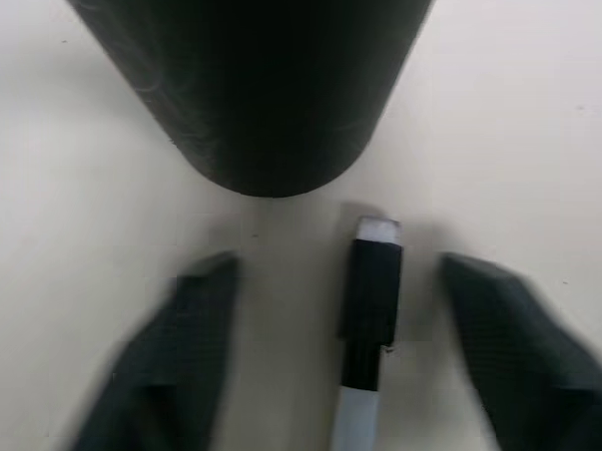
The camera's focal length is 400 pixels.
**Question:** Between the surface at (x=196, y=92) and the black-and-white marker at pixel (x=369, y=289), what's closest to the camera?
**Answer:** the surface at (x=196, y=92)

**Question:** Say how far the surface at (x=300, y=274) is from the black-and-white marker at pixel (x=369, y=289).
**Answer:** roughly 2.1 cm

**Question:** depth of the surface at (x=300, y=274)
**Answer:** roughly 10.5 cm

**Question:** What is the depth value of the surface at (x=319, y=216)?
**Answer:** roughly 11.0 cm

